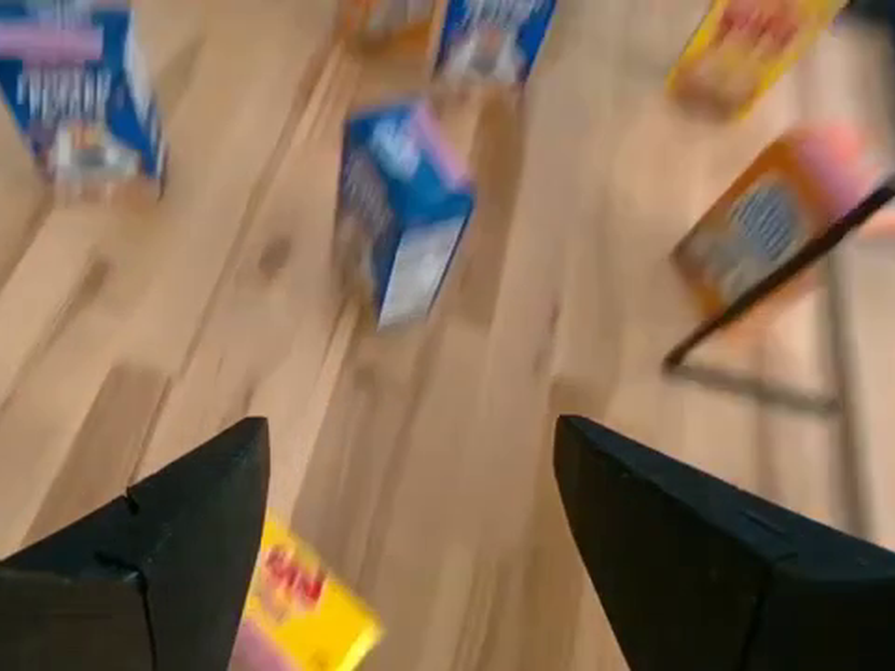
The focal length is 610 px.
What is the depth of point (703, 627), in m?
0.067
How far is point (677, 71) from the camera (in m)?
0.512
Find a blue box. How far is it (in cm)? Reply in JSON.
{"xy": [493, 28], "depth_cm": 43.5}
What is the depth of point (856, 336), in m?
0.428
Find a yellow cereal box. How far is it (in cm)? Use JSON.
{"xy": [754, 36], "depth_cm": 46.1}
